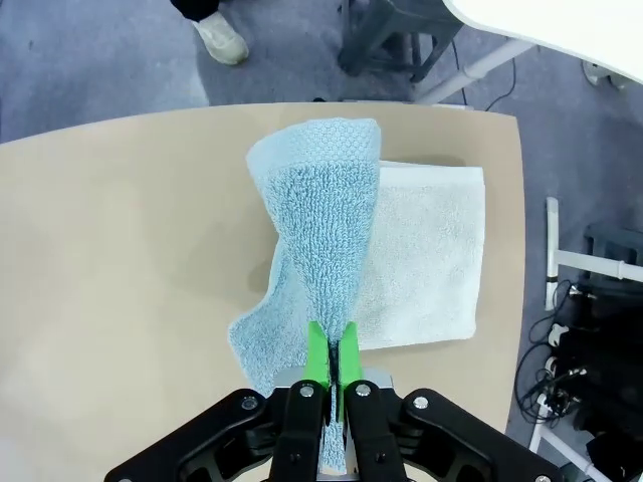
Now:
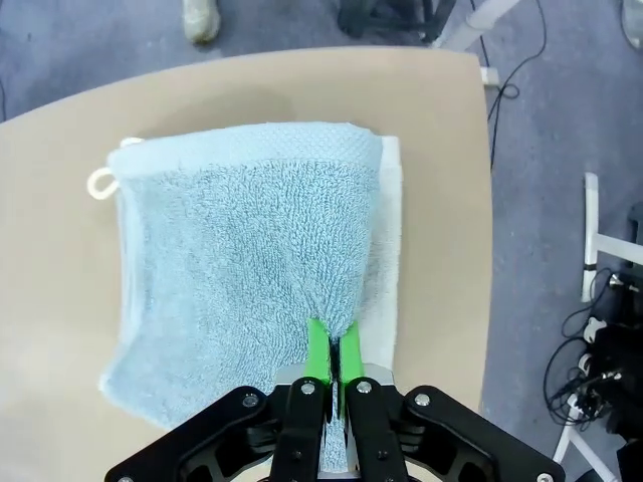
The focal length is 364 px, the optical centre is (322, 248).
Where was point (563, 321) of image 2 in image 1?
[529, 328]
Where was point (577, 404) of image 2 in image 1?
[546, 402]
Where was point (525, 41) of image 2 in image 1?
[498, 82]
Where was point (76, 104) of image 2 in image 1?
[242, 117]
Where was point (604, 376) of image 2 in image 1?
[570, 372]
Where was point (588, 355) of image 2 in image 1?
[553, 358]
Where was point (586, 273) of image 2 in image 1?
[548, 285]
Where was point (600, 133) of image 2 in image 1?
[559, 162]
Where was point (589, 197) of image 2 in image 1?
[550, 218]
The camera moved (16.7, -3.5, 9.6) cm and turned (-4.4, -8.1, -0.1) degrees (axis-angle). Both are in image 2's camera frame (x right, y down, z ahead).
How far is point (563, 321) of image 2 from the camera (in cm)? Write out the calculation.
Match in image 1: (529, 328)
Lens distortion: too large to triangulate
Depth ≈ 120.4 cm
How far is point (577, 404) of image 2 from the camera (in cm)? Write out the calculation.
Match in image 1: (546, 402)
Lens distortion: too large to triangulate
Depth ≈ 118.7 cm
